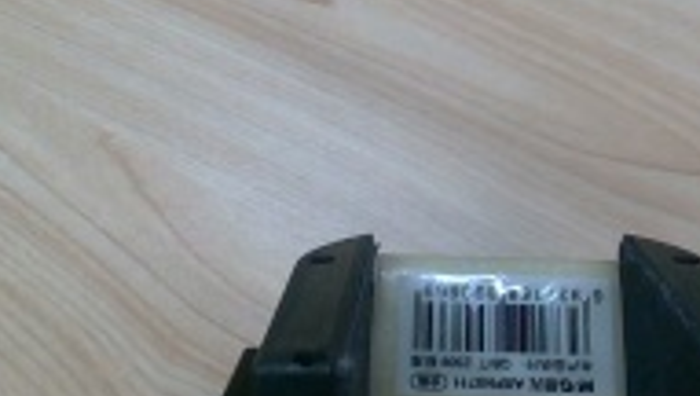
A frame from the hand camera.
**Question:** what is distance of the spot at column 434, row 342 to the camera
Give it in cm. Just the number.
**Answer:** 10.1

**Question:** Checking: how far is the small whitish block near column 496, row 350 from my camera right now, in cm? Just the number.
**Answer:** 10.0

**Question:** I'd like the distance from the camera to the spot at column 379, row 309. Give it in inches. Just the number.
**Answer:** 4.1

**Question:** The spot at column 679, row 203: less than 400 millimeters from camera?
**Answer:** Yes.

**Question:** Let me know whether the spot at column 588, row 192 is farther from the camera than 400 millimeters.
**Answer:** No.

